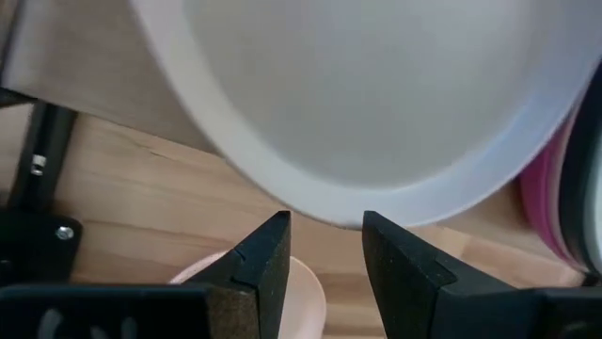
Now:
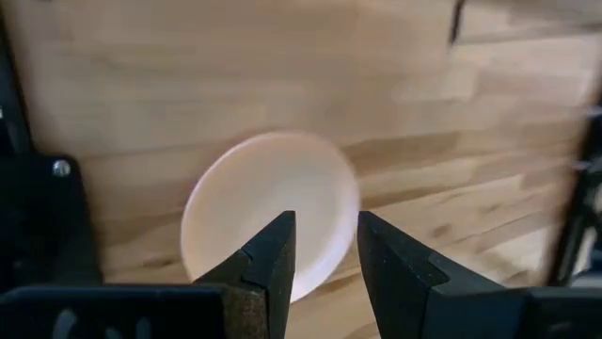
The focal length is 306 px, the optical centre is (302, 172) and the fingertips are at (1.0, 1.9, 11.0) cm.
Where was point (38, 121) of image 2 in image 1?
[64, 186]
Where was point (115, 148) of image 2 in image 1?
[120, 221]
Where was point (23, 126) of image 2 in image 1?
[51, 186]
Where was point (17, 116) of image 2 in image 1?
[51, 177]
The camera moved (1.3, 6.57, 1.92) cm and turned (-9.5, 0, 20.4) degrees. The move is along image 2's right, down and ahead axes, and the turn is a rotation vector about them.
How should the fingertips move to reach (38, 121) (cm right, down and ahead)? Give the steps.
Same point in image 1: (64, 186)
Lens distortion: small
With the camera's turn undone = (64, 186) rotated by (9.5, 0, -20.4) degrees = (79, 217)
Shift in y = 217 - 121 = 96 px
Pixels from centre = 217 - 172 = 45 px
Depth = (focal length · move down - pixels from centre · move ahead) / shift = (306 · 6.57 - 45 · 1.92) / 96 = (2010.42 - 86.4) / 96 = 1924.02 / 96 = 20.0 cm
Right of the camera ≈ -17.6 cm
Down from the camera ≈ -3.4 cm
Offset = (right, down, depth) - fingertips = (-17.6, -3.4, 20.0) - (1.0, 1.9, 11.0) = (-18.6, -5.3, 9.0) cm
If I closed now, would that point be between the fingertips? no
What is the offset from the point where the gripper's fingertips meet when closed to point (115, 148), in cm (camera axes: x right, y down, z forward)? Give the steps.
Same point in image 1: (120, 221)
Lens distortion: small
With the camera's turn undone = (120, 221) rotated by (9.5, 0, -20.4) degrees = (144, 229)
Shift in y = 229 - 148 = 81 px
Pixels from centre = 229 - 172 = 57 px
Depth = (focal length · move down - pixels from centre · move ahead) / shift = (306 · 6.57 - 57 · 1.92) / 81 = (2010.42 - 109.44) / 81 = 1900.98 / 81 = 23.5 cm
Right of the camera ≈ -14.6 cm
Down from the camera ≈ -1.9 cm
Offset = (right, down, depth) - fingertips = (-14.6, -1.9, 23.5) - (1.0, 1.9, 11.0) = (-15.6, -3.8, 12.5) cm
If I closed now, would that point be between the fingertips? no
